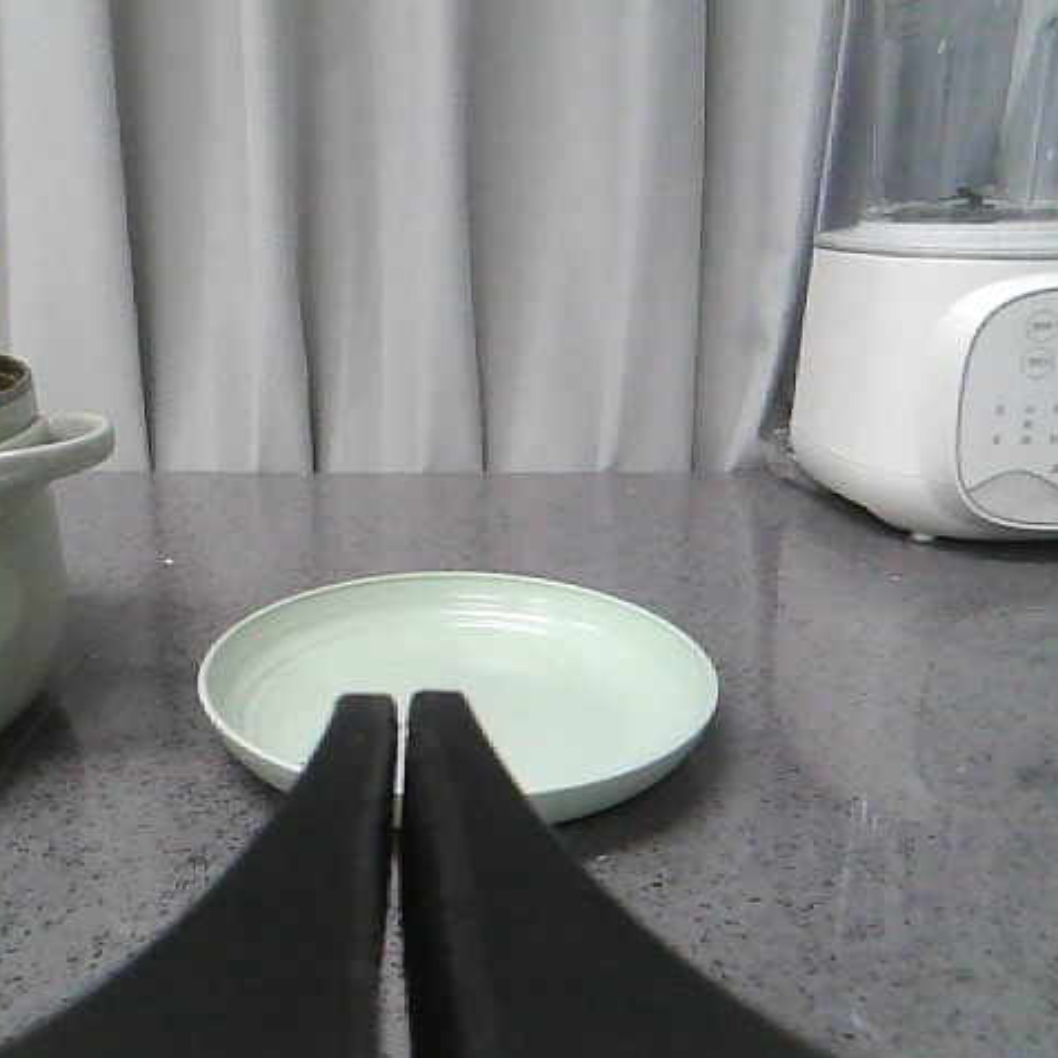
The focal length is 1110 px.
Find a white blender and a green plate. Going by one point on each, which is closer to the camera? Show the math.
White blender: pixel (972, 378), depth ≈ 58.1 cm
Green plate: pixel (561, 670), depth ≈ 46.3 cm
Depths: 46.3 < 58.1
Closer: green plate
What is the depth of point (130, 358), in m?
0.799
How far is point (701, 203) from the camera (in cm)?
76.5
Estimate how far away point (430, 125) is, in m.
0.737
